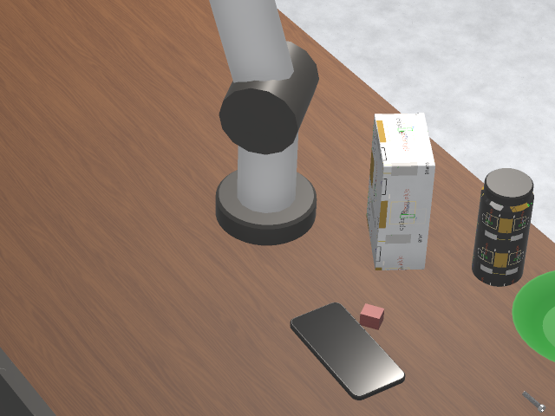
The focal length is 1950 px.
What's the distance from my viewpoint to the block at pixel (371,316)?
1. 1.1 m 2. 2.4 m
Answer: 2
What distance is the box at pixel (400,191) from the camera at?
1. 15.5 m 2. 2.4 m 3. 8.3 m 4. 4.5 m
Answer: 2
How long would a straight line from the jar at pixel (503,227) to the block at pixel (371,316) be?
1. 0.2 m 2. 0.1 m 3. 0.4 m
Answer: 1
